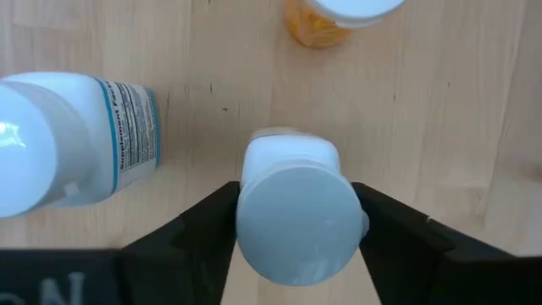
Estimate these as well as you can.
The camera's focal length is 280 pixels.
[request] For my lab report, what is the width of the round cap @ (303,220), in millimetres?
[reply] 38 mm
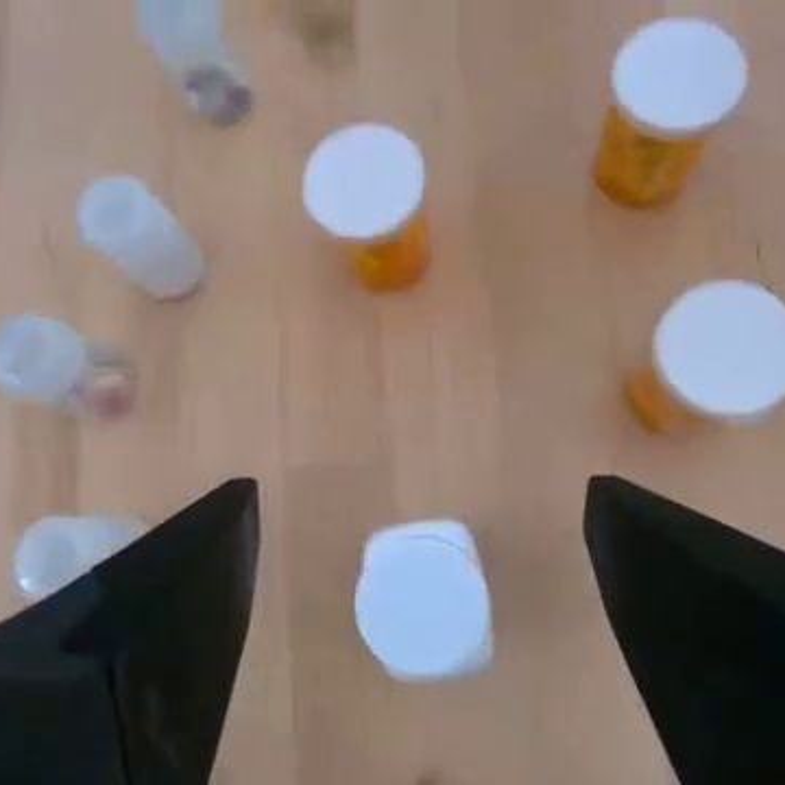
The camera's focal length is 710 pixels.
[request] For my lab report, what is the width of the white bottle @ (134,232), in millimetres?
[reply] 30 mm
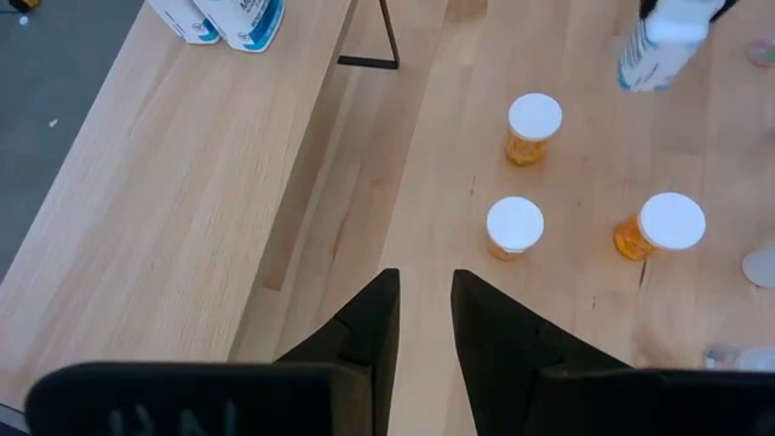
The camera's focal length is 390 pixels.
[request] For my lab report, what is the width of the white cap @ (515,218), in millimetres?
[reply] 44 mm
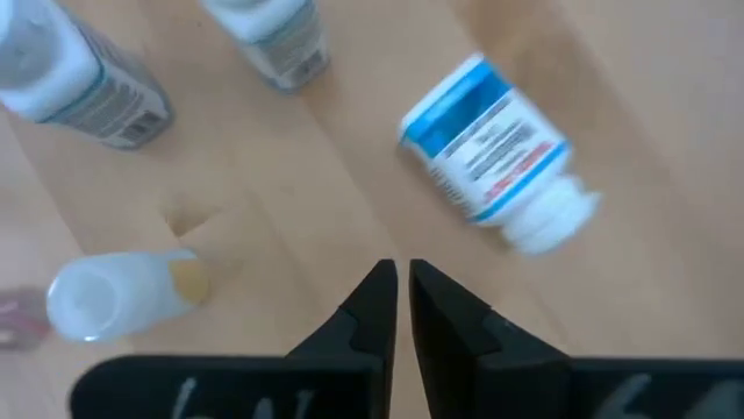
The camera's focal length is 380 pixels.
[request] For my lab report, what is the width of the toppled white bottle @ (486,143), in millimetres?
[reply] 50 mm
